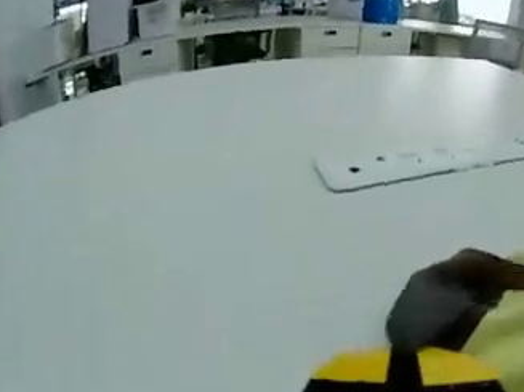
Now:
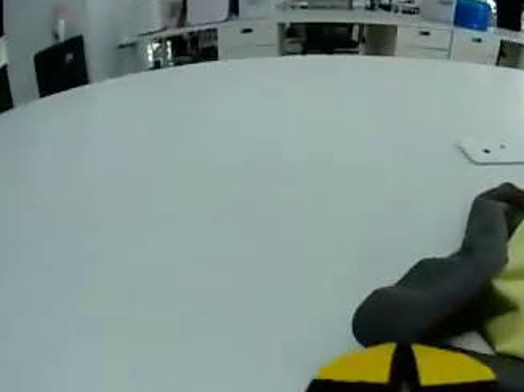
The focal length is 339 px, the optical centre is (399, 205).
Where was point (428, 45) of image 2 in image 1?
[335, 44]
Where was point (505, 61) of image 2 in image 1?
[418, 53]
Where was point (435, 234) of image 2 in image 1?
[249, 336]
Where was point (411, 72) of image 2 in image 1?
[290, 75]
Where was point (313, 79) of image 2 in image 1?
[174, 101]
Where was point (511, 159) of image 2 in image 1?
[395, 175]
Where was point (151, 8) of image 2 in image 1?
[54, 40]
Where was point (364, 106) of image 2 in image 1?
[214, 128]
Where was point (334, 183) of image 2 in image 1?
[136, 255]
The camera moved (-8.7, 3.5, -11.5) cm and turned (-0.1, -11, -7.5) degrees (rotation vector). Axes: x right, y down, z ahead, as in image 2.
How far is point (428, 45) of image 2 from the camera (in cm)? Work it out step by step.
In image 1: (335, 44)
Lens distortion: too large to triangulate
Depth by eye ≈ 216.6 cm
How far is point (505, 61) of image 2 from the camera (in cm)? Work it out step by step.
In image 1: (418, 53)
Lens distortion: too large to triangulate
Depth by eye ≈ 304.1 cm
